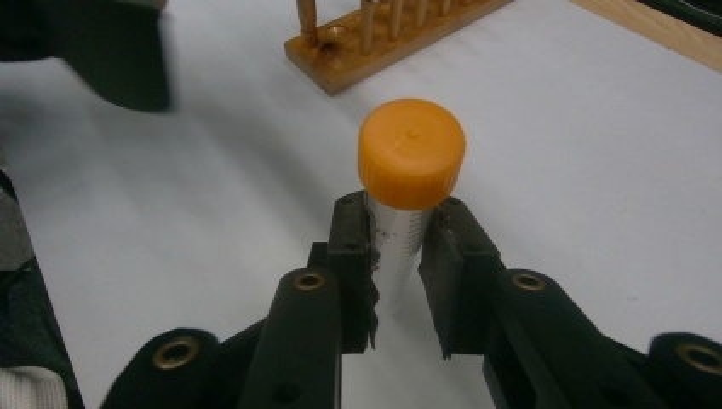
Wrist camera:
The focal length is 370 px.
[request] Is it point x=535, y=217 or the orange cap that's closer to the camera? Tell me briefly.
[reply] Between point x=535, y=217 and the orange cap, the lens is nearest to the orange cap.
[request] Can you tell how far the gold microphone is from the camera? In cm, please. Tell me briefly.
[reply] I don't see the gold microphone anywhere in the frame.
